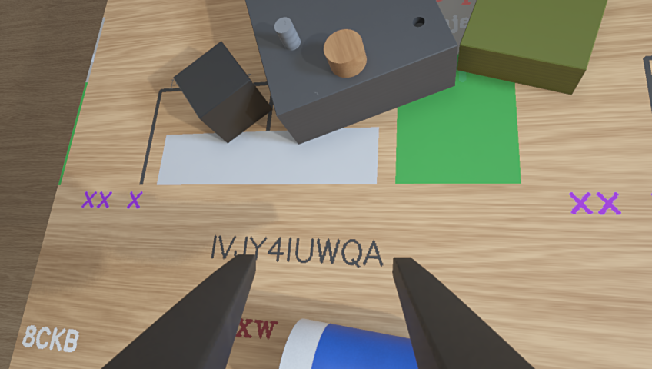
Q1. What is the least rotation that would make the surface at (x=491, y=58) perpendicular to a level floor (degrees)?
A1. about 0°

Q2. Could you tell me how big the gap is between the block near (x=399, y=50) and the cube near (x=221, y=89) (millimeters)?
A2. about 10 millimeters

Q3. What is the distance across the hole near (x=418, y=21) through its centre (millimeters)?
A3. about 7 millimeters

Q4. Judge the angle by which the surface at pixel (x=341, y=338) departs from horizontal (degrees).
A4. about 53°

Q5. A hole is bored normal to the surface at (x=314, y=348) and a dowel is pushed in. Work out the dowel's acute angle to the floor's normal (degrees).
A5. about 32°

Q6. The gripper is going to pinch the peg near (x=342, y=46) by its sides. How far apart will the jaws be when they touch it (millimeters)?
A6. about 22 millimeters

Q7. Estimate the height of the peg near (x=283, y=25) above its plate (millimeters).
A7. about 17 millimeters

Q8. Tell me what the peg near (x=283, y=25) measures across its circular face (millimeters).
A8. about 11 millimeters

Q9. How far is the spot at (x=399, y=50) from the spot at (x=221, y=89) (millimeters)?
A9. about 111 millimeters

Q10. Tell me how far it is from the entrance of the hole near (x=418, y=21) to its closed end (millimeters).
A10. about 5 millimeters

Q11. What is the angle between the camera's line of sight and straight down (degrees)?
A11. about 23°

